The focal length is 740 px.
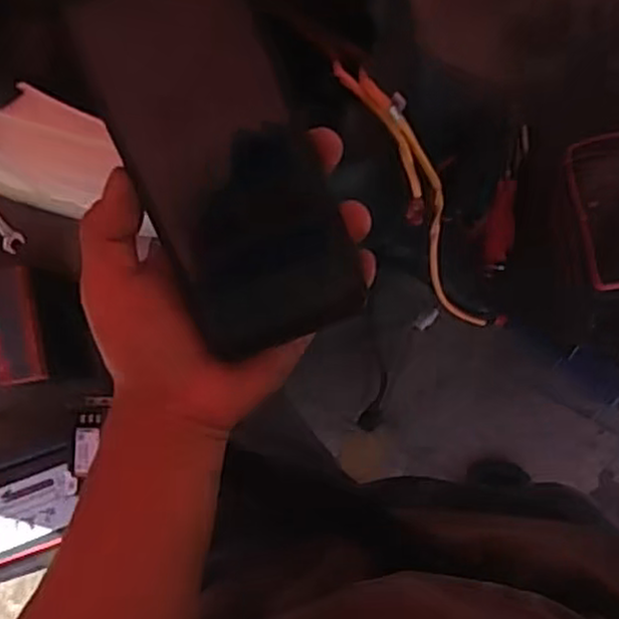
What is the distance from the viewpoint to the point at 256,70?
1.072ft

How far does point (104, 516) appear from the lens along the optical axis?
1.095ft

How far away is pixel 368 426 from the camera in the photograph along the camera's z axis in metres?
1.120

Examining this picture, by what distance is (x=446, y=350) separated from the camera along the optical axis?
3.609 ft

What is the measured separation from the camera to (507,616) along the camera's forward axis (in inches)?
13.86

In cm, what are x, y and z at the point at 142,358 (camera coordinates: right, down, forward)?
(-7.4, 2.3, 34.2)

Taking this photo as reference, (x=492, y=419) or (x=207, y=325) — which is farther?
(x=492, y=419)

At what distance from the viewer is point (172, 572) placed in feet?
1.104

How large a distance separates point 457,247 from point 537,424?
1.174ft

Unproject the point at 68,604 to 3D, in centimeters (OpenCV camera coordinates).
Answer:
(-10.3, 12.8, 32.2)

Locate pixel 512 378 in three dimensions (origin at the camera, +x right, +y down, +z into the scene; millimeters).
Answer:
(317, 107, 1120)

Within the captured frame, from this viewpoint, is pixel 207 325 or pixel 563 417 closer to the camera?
pixel 207 325

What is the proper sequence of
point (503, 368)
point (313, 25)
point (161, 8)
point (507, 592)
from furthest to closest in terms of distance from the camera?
point (503, 368)
point (313, 25)
point (507, 592)
point (161, 8)

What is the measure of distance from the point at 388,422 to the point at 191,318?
0.801m

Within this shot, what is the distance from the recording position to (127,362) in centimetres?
34.0

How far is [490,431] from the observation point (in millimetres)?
1144

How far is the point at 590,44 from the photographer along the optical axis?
120.7 cm

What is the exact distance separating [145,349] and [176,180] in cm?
7.5

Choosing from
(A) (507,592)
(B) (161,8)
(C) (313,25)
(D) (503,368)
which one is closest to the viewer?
(B) (161,8)

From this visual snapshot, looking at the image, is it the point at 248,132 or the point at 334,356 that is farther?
the point at 334,356

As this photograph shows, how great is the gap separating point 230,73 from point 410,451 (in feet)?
2.900

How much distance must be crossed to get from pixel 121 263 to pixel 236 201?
0.057 m

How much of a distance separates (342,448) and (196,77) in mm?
828
